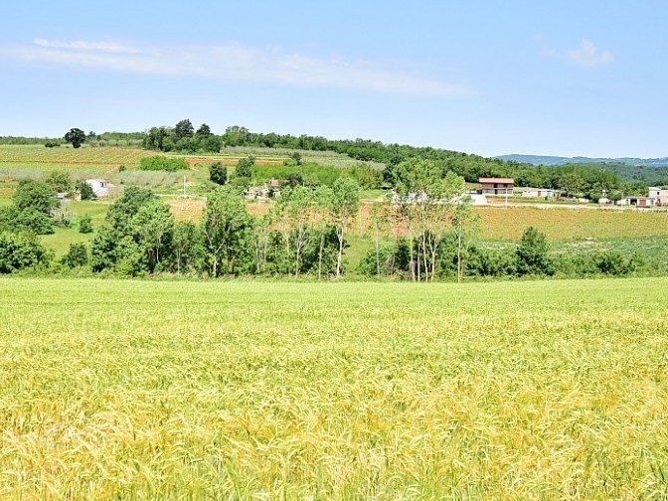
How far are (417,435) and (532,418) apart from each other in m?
2.35

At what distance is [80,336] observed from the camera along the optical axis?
74.9ft

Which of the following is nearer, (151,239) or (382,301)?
(382,301)

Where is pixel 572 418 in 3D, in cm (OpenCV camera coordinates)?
(296, 212, 965)

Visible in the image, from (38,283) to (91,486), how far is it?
170ft

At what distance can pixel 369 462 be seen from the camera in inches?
294

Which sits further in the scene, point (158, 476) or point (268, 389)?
point (268, 389)

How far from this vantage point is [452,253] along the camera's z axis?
80.1m

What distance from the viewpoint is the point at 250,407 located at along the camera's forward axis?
1045 centimetres

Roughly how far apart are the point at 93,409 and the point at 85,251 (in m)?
70.3

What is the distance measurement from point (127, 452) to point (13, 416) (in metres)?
3.53

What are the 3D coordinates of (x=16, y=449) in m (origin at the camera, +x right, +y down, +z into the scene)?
(-3.32, 2.09, 7.31)

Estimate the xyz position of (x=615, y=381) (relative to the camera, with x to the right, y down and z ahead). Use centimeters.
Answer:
(516, 241, 1423)

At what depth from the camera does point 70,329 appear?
2546 centimetres

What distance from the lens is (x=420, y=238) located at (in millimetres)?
80160

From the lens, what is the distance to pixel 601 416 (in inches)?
396

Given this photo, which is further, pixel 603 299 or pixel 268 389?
pixel 603 299

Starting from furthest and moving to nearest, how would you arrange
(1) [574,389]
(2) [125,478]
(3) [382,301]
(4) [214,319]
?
(3) [382,301] > (4) [214,319] > (1) [574,389] > (2) [125,478]

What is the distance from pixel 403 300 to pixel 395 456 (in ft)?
117

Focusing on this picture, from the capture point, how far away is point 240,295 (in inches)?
1807

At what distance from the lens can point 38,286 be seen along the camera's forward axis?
5041cm

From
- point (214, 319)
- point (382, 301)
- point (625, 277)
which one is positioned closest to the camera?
point (214, 319)

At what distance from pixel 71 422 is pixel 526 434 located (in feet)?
18.6
